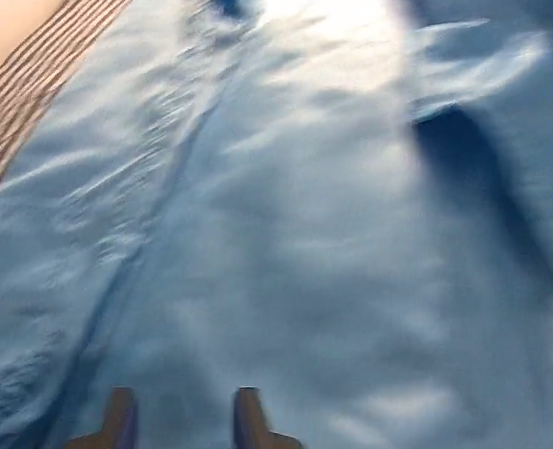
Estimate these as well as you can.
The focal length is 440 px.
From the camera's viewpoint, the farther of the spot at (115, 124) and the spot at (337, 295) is the spot at (115, 124).
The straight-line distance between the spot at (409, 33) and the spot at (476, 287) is 8.7 in.
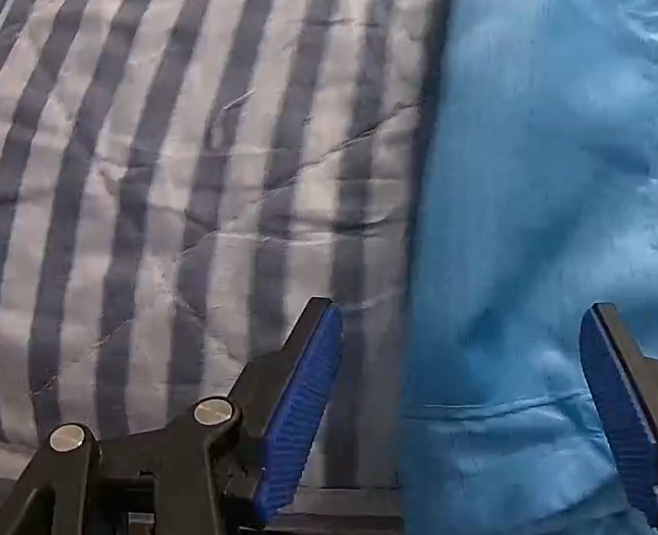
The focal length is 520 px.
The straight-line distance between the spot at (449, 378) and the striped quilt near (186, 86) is 4.8 in.
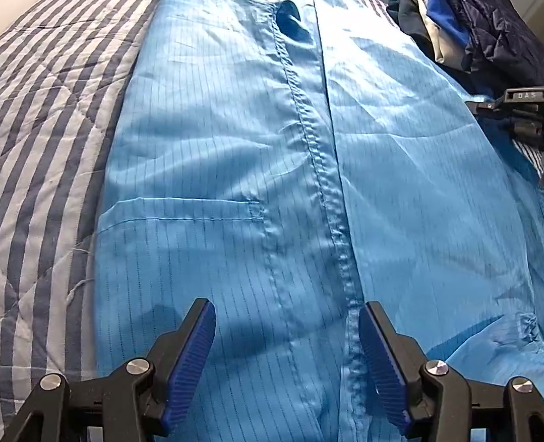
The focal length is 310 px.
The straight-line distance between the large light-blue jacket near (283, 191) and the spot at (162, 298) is 3.8 in.
